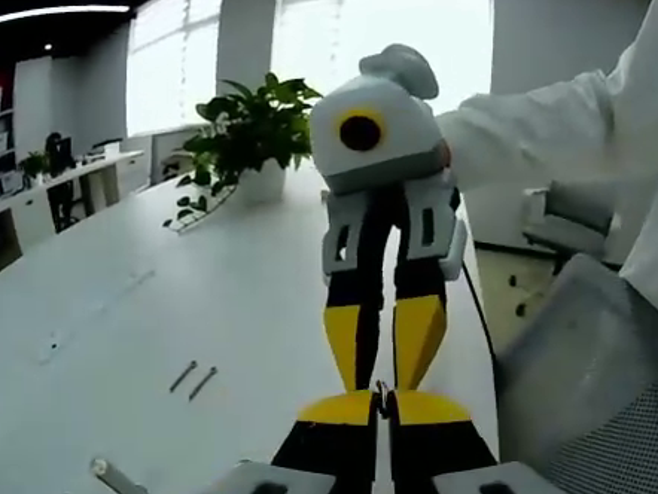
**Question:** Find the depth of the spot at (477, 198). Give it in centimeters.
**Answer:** It's roughly 219.8 cm from the lens.

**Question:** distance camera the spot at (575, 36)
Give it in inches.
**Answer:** 55.1 in.

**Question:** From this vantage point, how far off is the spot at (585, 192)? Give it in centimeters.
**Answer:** Looks like 148.3 cm.

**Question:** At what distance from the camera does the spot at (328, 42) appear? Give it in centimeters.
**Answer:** The camera is 217.6 cm from the spot at (328, 42).

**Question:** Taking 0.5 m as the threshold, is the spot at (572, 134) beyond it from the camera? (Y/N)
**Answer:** N

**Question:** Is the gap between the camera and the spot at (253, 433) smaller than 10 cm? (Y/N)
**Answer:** N

